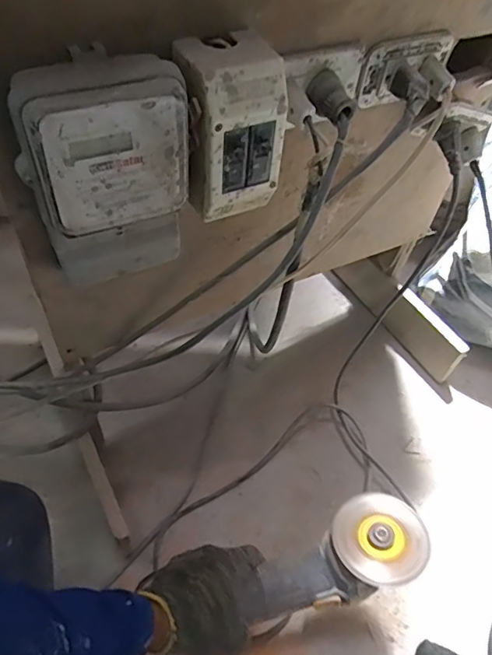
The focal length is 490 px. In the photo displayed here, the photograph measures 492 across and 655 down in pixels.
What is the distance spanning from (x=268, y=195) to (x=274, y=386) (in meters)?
0.475

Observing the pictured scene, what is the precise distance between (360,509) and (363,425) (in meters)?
0.266

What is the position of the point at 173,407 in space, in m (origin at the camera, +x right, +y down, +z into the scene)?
(-0.122, 0.134, 0.819)

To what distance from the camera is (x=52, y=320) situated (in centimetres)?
53.0

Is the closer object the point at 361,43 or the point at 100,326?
the point at 361,43

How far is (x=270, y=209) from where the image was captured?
57.2 centimetres

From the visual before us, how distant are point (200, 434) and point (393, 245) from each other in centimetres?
44.2

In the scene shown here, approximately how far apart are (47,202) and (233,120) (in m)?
0.155

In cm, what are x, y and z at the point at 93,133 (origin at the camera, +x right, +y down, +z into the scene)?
(-10.6, -13.5, 33.9)

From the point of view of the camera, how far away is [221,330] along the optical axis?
921 millimetres

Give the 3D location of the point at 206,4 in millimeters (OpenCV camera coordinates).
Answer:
(-30, -245, 369)

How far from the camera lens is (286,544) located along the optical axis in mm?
708

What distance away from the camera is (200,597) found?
0.473m

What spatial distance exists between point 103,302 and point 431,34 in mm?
439

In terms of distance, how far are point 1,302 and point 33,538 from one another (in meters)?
0.753

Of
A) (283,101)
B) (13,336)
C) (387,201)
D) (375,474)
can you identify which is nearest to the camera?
(283,101)

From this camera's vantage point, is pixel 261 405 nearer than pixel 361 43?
No

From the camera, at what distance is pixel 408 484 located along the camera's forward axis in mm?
755

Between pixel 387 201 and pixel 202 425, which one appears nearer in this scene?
pixel 387 201

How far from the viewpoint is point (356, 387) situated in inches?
33.33

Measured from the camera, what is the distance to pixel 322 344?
92.4 cm

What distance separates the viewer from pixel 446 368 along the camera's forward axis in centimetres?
83.8

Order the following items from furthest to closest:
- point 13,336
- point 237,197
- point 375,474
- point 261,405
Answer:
1. point 13,336
2. point 261,405
3. point 375,474
4. point 237,197
